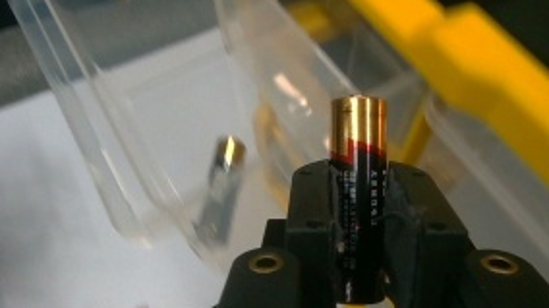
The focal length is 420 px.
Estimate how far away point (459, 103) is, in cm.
11.8
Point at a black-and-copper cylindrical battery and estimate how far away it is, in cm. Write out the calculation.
Pixel: (358, 161)
Edges: (358, 95), (358, 303)
Span in pixels = 303 - 95 = 208 px
Real span: about 4.9 cm
Depth = focal length * real span / span in pixels = 420 * 4.9 / 208 = 9.9 cm
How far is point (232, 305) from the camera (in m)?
0.062
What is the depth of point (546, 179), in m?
0.109
